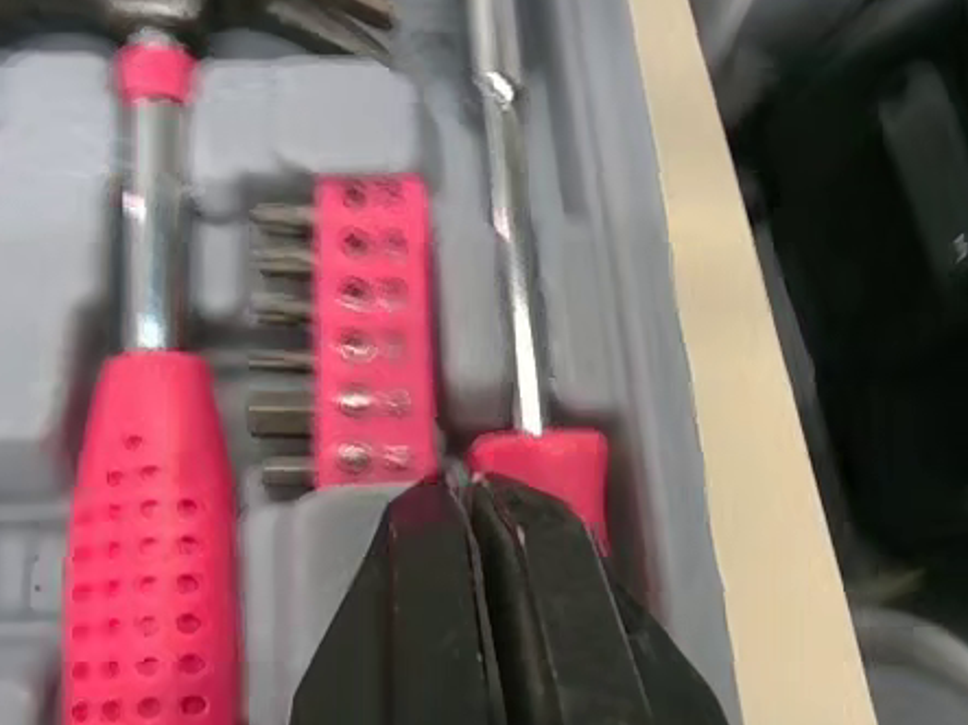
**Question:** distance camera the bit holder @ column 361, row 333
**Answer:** about 118 mm

